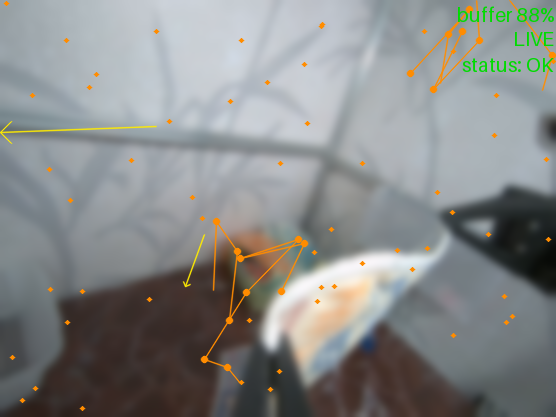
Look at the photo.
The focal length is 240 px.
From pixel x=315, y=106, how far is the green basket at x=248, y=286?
The distance is about 58.1cm.

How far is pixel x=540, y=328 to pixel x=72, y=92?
Looks like 110.7cm.

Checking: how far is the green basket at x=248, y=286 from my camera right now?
Roughly 68.8cm from the viewpoint.

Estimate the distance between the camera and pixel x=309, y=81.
The camera is 74.9cm from pixel x=309, y=81.

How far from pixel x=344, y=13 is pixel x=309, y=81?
Close to 19.9cm.

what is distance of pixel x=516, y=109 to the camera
It's about 58.2cm away.

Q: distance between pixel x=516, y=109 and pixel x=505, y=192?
It's about 50.5cm.

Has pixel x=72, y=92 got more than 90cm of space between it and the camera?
nope

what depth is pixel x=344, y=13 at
It's about 71.3cm away.

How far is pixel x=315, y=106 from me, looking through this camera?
Around 81.3cm.

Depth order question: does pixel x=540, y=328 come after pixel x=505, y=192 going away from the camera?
yep

